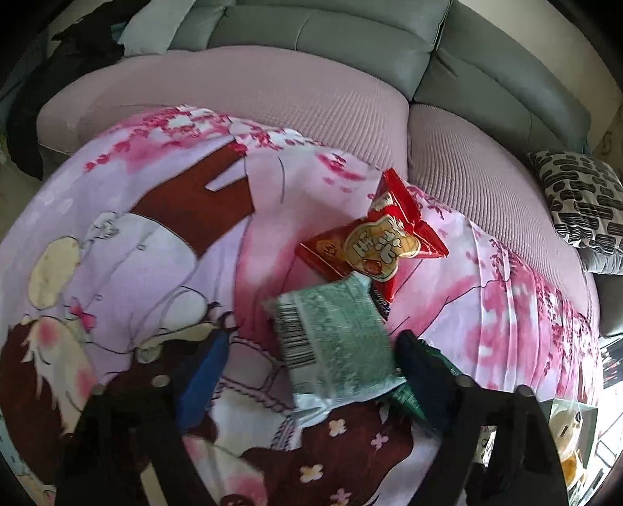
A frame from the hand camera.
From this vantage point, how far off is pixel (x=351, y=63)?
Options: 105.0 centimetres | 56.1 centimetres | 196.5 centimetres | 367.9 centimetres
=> 56.1 centimetres
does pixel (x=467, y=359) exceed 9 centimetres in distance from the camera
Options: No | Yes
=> Yes
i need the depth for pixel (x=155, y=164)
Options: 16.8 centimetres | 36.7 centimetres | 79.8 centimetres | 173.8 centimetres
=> 16.8 centimetres
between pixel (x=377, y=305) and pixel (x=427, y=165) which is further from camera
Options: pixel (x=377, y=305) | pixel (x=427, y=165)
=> pixel (x=427, y=165)
